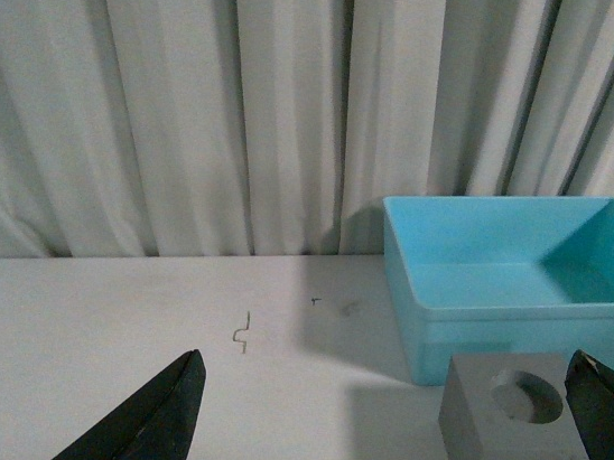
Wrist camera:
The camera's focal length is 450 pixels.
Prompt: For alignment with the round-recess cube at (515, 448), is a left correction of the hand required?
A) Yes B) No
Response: B)

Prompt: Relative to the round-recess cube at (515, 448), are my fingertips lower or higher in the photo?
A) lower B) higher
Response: B)

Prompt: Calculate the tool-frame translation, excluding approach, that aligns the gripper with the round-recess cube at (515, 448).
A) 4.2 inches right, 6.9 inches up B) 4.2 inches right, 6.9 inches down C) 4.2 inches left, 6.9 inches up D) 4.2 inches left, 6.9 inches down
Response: B)

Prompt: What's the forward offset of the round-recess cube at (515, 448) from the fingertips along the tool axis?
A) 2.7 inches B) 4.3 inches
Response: B)

